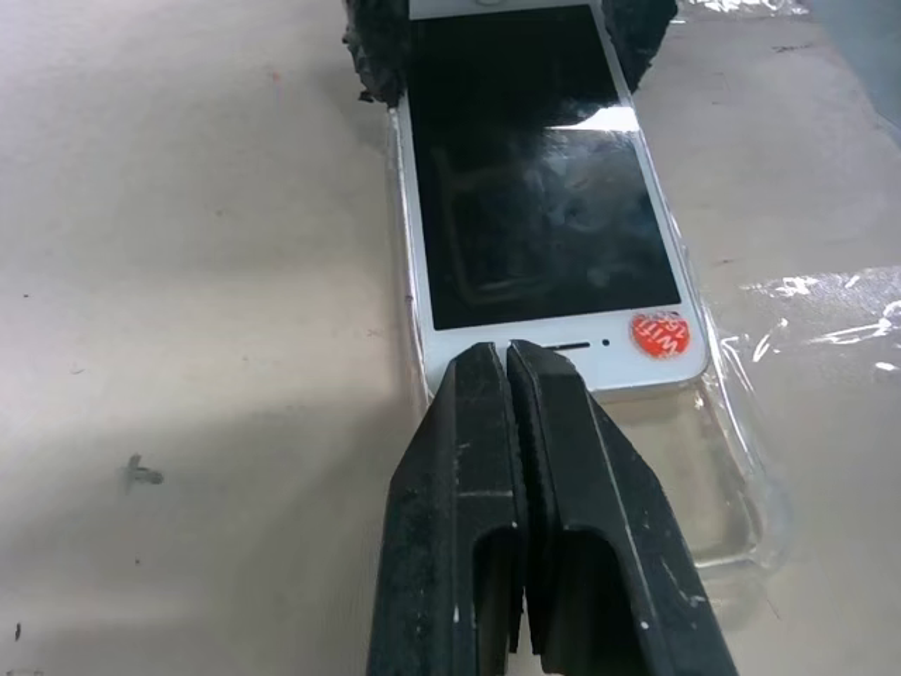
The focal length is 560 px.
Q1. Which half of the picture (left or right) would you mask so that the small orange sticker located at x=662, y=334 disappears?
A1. right

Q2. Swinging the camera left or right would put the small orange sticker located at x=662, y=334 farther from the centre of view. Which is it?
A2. left

